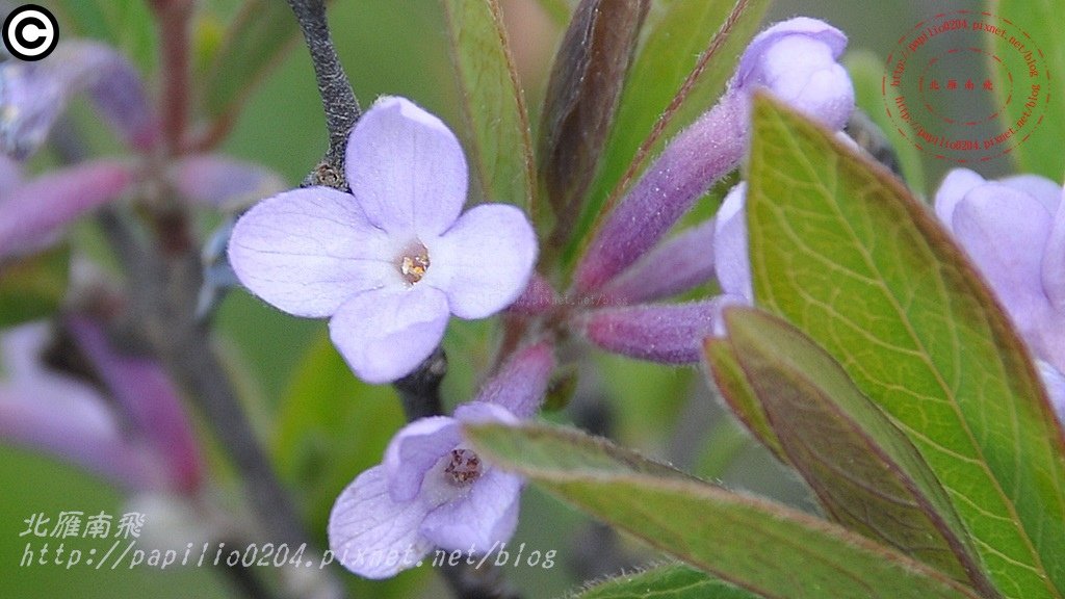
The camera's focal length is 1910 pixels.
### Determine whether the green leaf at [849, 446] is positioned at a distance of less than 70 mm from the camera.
no

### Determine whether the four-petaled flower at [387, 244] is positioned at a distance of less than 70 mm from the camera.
no

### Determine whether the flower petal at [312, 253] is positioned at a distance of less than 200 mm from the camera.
yes

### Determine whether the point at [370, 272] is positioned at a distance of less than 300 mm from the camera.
yes

